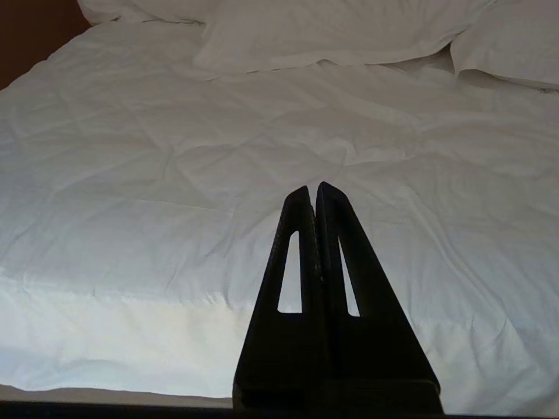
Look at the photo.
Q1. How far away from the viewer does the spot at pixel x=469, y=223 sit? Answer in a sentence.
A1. The distance between the lens and the spot at pixel x=469, y=223 is 0.542 meters.

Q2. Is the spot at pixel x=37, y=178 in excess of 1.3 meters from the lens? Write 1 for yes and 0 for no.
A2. 0

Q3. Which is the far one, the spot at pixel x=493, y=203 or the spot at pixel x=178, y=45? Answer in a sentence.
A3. Comparing the spot at pixel x=493, y=203 with the spot at pixel x=178, y=45, the object at greater depth is the spot at pixel x=178, y=45.

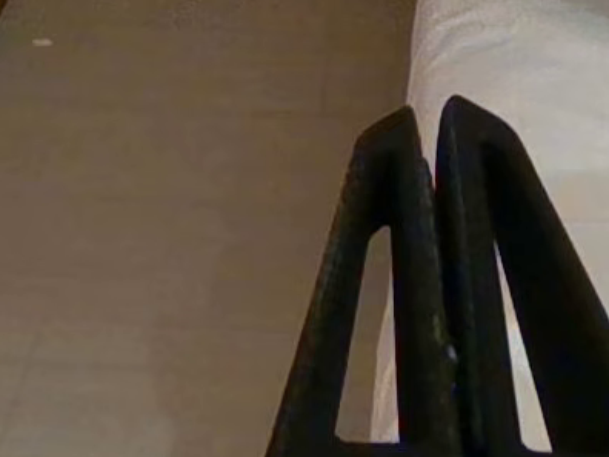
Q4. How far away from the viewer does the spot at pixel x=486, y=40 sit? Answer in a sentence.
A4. The distance between the lens and the spot at pixel x=486, y=40 is 0.645 meters.

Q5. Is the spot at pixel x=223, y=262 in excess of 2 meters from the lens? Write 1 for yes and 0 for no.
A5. 0

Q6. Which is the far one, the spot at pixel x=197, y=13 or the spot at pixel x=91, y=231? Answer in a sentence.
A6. Comparing the spot at pixel x=197, y=13 with the spot at pixel x=91, y=231, the object at greater depth is the spot at pixel x=197, y=13.

